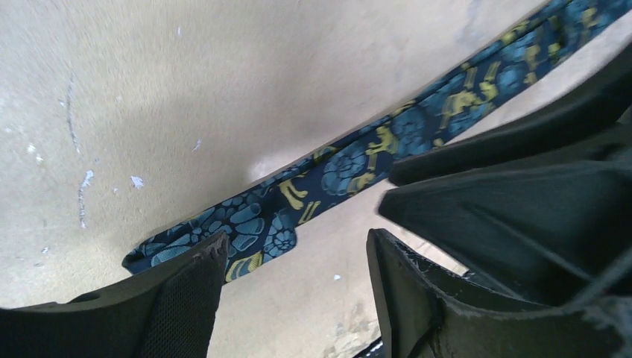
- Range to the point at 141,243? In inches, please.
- 7.1 inches from the camera.
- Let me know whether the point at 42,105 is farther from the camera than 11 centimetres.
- yes
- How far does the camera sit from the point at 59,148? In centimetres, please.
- It's roughly 15.0 centimetres from the lens.
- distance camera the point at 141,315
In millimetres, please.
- About 73 millimetres from the camera.
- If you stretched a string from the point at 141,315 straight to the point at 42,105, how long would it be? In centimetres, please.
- Straight line: 12.8 centimetres.
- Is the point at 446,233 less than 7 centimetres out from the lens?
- no
